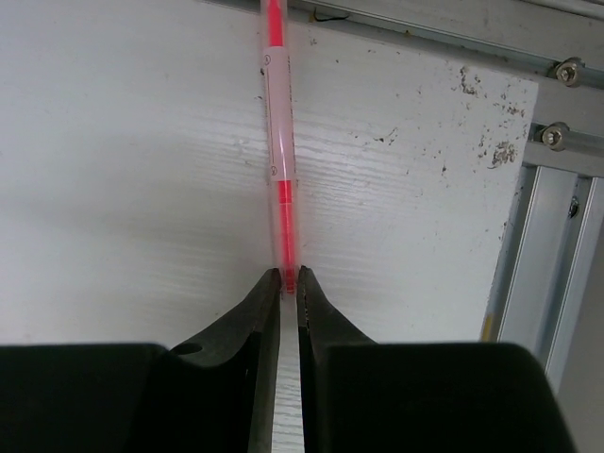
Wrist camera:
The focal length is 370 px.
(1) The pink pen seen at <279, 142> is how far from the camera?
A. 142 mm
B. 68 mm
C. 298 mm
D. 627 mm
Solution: A.
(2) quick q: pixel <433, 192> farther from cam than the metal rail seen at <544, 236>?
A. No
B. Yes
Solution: A.
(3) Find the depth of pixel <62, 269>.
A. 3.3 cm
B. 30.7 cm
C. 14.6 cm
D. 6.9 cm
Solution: C.
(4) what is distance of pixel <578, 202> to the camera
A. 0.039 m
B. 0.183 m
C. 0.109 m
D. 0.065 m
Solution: B.
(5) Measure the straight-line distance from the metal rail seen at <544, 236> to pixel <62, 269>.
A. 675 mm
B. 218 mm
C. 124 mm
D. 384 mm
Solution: B.
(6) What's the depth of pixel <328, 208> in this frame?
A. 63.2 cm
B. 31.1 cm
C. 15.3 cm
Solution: C.
